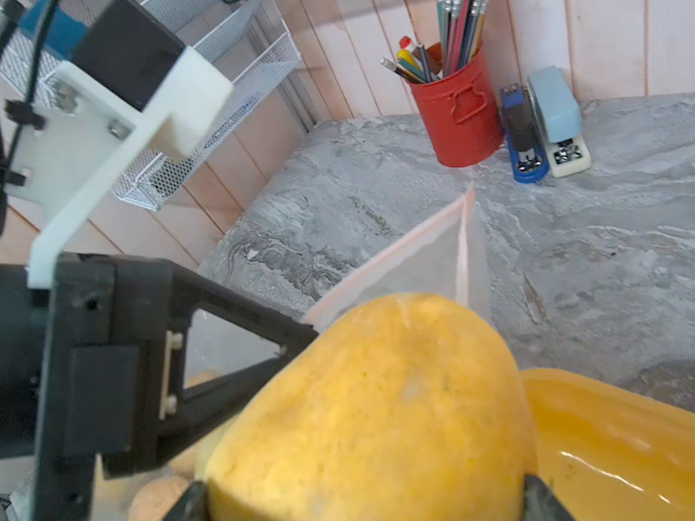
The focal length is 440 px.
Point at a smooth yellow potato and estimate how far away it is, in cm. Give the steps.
Location: (367, 468)
Edges: (206, 473), (527, 473)
Span in pixels = 527 - 206 = 321 px
Actual span ≈ 6.2 cm
Depth = focal length · actual span / span in pixels = 440 · 6.2 / 321 = 8.5 cm
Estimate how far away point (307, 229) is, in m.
0.64
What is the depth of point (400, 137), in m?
0.68
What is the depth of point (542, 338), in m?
0.37
